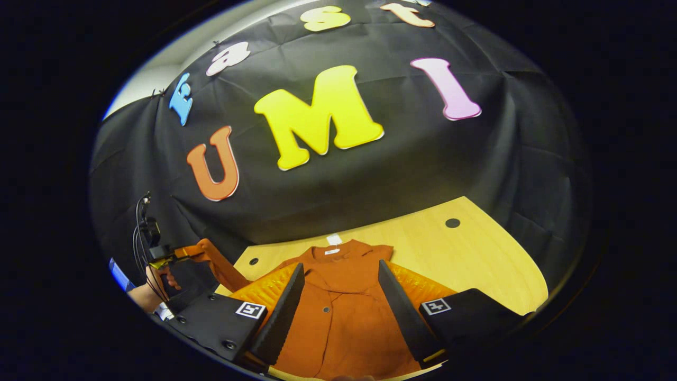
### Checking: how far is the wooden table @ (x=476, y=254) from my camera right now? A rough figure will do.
13 inches.

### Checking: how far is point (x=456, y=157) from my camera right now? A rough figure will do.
20 inches.

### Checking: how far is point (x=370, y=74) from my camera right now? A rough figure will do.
16 inches.

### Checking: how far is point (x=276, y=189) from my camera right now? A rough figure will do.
23 inches.

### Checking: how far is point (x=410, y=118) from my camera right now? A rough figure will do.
18 inches.

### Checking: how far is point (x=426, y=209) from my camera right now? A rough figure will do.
25 inches.

